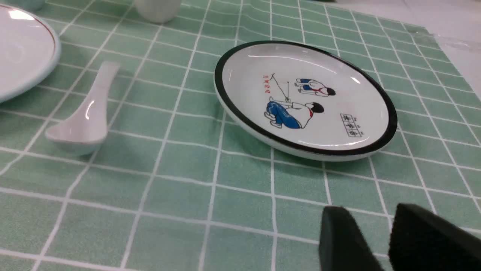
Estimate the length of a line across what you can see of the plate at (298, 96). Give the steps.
Real size ≈ 18.8 cm
Edge pixels: (214, 71), (394, 131)
Apparent size = sqrt((394 - 214)^2 + (131 - 71)^2) = 190 px
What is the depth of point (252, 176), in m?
0.286
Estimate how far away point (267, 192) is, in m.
0.277
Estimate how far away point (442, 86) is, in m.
0.474
